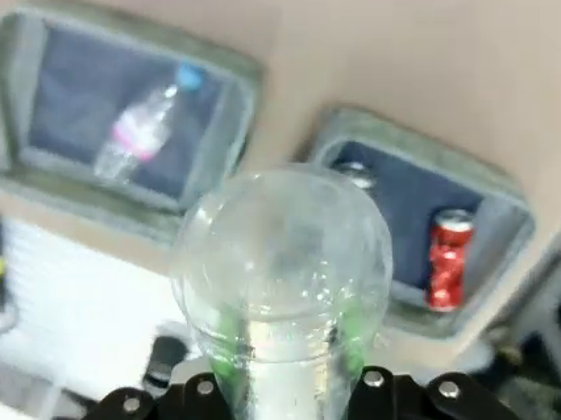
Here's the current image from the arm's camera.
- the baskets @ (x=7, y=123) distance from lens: 50.4 cm
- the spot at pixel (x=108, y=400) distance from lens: 9.9 cm
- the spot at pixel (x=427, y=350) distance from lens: 72.6 cm
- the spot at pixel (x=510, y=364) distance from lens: 172.1 cm
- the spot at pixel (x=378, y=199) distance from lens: 58.7 cm
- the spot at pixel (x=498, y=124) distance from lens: 54.7 cm
